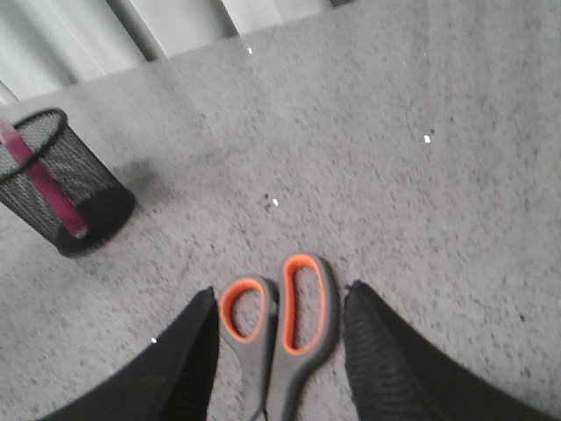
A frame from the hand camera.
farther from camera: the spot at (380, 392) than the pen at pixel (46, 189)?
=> nope
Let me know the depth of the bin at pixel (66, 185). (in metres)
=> 0.350 m
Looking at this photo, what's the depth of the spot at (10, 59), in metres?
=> 0.674 m
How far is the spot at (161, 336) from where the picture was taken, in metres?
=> 0.088 m
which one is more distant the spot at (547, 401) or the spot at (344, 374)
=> the spot at (344, 374)
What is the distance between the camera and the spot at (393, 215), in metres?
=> 0.281 m
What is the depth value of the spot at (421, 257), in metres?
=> 0.251 m
